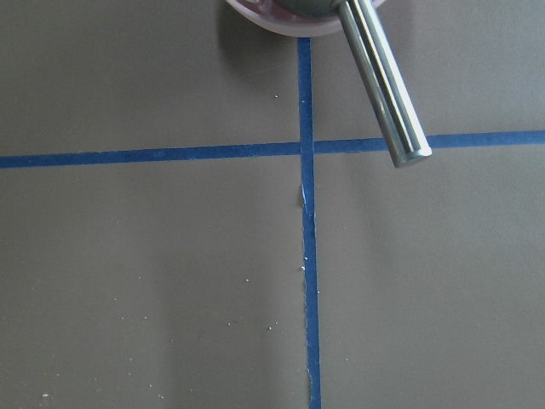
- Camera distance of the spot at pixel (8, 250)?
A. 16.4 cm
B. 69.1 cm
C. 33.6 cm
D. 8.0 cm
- C
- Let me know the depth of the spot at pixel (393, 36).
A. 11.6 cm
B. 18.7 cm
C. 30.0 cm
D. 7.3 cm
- C
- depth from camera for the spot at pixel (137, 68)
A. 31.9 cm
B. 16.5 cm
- A
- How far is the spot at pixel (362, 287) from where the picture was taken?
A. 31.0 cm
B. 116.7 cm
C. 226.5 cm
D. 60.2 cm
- A
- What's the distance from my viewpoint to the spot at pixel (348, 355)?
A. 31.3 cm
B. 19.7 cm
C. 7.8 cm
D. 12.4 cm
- A
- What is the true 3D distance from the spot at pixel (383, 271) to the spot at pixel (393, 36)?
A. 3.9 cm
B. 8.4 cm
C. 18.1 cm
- C
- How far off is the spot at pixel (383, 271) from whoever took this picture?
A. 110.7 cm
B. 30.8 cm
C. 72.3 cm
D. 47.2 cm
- B
